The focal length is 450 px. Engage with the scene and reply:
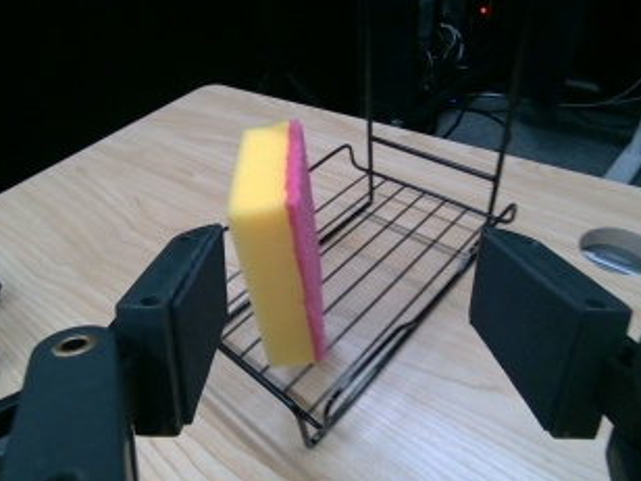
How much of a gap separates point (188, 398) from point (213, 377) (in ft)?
0.739

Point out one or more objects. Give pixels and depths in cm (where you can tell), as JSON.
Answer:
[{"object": "yellow sponge", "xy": [275, 244], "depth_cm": 18.1}, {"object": "black wire rack", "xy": [400, 261]}]

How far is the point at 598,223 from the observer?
348 millimetres

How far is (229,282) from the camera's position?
350 millimetres

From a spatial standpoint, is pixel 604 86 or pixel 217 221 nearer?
pixel 217 221

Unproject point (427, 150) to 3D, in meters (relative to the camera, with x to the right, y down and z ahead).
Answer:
(0.107, -0.090, 0.456)

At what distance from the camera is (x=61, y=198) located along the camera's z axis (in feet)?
1.547

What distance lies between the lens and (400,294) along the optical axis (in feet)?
1.048

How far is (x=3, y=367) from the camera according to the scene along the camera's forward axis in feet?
1.026

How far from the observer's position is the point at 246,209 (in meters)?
0.174

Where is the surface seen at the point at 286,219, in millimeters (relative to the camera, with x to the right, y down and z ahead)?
(-13, -8, 174)

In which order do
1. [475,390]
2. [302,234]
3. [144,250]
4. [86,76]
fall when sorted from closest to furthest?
[302,234]
[475,390]
[144,250]
[86,76]

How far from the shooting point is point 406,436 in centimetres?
24.4

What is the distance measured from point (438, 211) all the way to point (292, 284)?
222mm

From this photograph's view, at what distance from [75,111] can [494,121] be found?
4.843 feet

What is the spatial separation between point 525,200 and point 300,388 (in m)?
0.244

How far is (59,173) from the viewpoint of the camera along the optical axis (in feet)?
1.685

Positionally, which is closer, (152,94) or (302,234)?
(302,234)
